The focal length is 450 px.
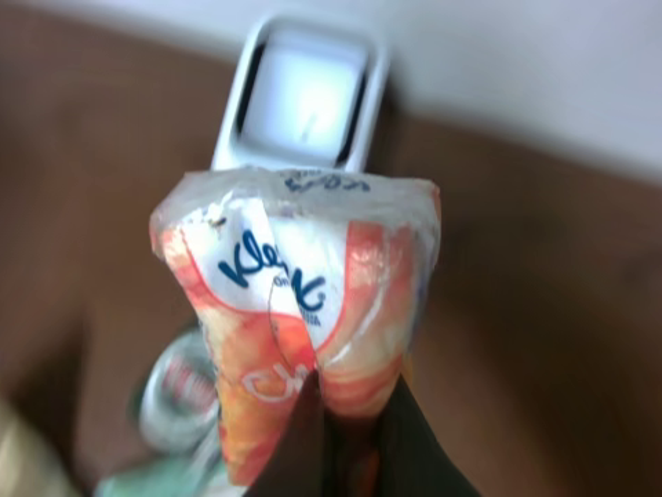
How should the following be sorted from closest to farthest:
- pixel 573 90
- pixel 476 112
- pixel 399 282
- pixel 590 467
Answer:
pixel 399 282, pixel 590 467, pixel 573 90, pixel 476 112

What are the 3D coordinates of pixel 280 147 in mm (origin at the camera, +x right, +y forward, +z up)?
(-30, 267, 60)

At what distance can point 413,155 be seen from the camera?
34.5 centimetres

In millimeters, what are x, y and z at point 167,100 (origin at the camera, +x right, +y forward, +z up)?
(-129, 355, 117)

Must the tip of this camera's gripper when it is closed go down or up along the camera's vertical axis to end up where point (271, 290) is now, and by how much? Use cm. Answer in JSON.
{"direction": "up", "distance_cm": 2.7}

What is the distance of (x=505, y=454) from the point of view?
10.72 inches

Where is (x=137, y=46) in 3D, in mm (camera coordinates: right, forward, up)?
(-161, 372, 168)

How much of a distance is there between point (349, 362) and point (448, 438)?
0.761ft

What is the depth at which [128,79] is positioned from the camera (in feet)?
1.184

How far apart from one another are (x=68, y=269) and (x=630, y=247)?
40.1cm

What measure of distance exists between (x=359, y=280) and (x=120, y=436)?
0.259 meters

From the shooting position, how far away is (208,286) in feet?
0.281

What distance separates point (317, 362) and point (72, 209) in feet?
0.997

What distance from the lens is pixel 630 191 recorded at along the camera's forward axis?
342mm

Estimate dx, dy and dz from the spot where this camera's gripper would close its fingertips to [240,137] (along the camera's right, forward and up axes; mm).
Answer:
(-56, 174, 101)

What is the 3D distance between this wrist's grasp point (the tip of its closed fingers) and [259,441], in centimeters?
2.3

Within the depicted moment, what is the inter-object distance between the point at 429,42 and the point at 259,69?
0.119m

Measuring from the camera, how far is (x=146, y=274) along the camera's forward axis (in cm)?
30.5

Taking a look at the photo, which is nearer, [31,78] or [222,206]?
[222,206]

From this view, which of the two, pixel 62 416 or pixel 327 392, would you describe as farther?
pixel 62 416

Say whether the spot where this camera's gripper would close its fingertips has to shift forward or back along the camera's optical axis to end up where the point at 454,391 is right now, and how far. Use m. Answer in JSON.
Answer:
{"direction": "forward", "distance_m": 0.190}

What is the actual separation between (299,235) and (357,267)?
0.011 meters

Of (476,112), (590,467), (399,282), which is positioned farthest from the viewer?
(476,112)

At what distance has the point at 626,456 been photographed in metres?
0.274

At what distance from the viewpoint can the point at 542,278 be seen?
1.030 feet

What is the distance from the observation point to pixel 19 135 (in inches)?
13.35

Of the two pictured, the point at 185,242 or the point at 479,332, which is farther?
the point at 479,332
